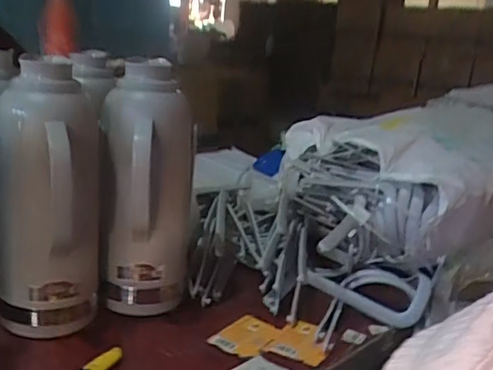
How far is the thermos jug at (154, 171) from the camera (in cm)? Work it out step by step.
Opposite edges: (147, 58), (151, 315)
Actual size: about 39.1 cm
Size in pixels = sqrt((151 - 147)^2 + (315 - 58)^2) = 257 px
Focal length: about 540 px
Depth = focal length * actual size / size in pixels = 540 * 39.1 / 257 = 82.2 cm
